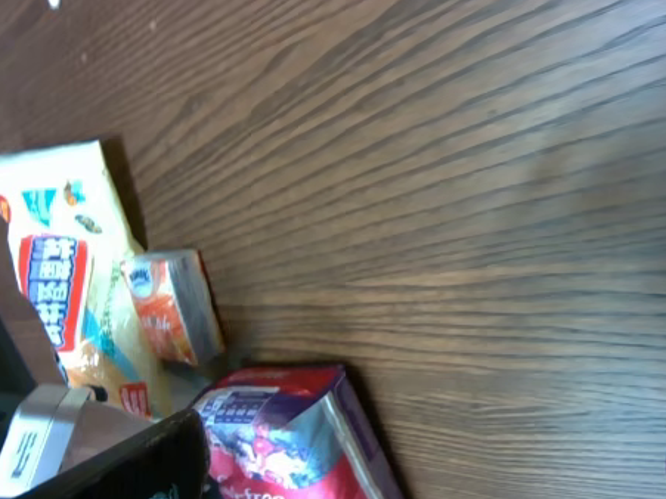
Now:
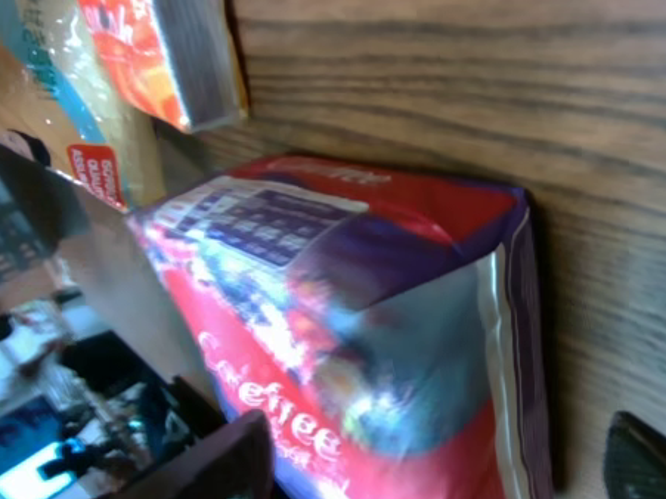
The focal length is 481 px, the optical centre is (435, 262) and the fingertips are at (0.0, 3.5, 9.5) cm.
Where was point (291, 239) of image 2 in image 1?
[251, 411]
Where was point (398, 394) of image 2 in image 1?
[301, 457]
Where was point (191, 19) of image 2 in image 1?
[196, 313]
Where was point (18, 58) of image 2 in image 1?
[95, 345]
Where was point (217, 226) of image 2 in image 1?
[218, 416]
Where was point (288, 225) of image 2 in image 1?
[248, 406]
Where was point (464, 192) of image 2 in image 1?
[317, 372]
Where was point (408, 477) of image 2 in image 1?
[316, 495]
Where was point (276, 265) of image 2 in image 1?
[247, 423]
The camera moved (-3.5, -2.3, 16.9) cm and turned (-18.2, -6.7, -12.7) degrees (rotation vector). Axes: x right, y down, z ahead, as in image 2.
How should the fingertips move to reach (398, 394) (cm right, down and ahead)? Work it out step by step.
Same point in image 1: (301, 457)
Lens distortion: small
Corrected for the turn = (301, 457) rotated by (18.2, 6.7, 12.7) degrees = (347, 268)
Parallax in y = 268 - 394 = -126 px
Pixels from centre = 268 - 262 = 6 px
Depth = (focal length * move down - pixels from centre * move ahead) / parallax = (481 * (-2.3) - 6 * 16.9) / (-126) = (-1106.3 - 101.4) / (-126) = -1207.7 / (-126) = 9.6 cm
Right of the camera = (x - centre x) * depth / focal length = (398 - 435) * 9.6 / 481 = -0.7 cm
Down from the camera = (y - centre y) * depth / focal length = (394 - 262) * 9.6 / 481 = 2.6 cm
From the fingertips = (right, down, depth) - fingertips = (-0.7, 2.6, 9.6) - (0.0, 3.5, 9.5) = (-0.7, -0.9, 0.1) cm
Between the fingers? yes
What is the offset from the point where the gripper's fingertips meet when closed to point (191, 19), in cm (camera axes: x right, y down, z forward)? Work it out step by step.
Same point in image 1: (196, 313)
Lens distortion: small
Corrected for the turn = (196, 313) rotated by (18.2, 6.7, 12.7) degrees = (268, 113)
Parallax in y = 113 - 19 = 94 px
Pixels from centre = 113 - 262 = -149 px
Depth = (focal length * move down - pixels from centre * move ahead) / parallax = (481 * (-2.3) - (-149) * 16.9) / 94 = (-1106.3 - (-2518.1)) / 94 = 1411.8 / 94 = 15.0 cm
Right of the camera: about -7.7 cm
Down from the camera: about -7.7 cm
From the fingertips = (right, down, depth) - fingertips = (-7.7, -7.7, 15.0) - (0.0, 3.5, 9.5) = (-7.7, -11.2, 5.5) cm
Between the fingers? no
